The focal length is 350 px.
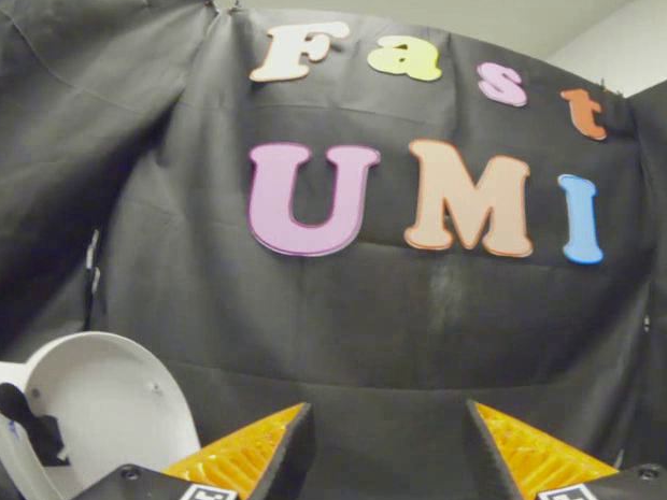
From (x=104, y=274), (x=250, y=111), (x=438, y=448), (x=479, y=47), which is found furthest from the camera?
(x=479, y=47)

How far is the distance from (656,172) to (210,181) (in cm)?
142.4

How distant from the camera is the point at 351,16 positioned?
964 millimetres

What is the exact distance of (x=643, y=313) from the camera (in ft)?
2.412

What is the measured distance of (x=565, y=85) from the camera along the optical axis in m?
0.964

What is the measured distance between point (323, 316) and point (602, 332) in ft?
2.459

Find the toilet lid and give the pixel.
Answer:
[107, 406]

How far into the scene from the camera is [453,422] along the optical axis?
64.4 centimetres

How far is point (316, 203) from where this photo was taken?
2.549 feet

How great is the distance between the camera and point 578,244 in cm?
76.7

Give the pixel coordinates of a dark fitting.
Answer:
(33, 423)

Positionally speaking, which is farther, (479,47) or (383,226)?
(479,47)

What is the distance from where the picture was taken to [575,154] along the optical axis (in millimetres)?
867

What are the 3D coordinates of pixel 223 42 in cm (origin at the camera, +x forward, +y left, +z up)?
(91.3, 39.6, 76.4)

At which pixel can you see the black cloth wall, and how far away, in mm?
[393,343], 696 mm

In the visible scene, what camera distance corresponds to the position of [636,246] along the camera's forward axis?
0.792m

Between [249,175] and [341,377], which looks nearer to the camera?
[341,377]

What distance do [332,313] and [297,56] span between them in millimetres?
822

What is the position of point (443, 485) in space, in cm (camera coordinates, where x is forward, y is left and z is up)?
(59.0, -21.7, -60.4)

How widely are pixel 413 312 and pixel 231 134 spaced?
2.189ft
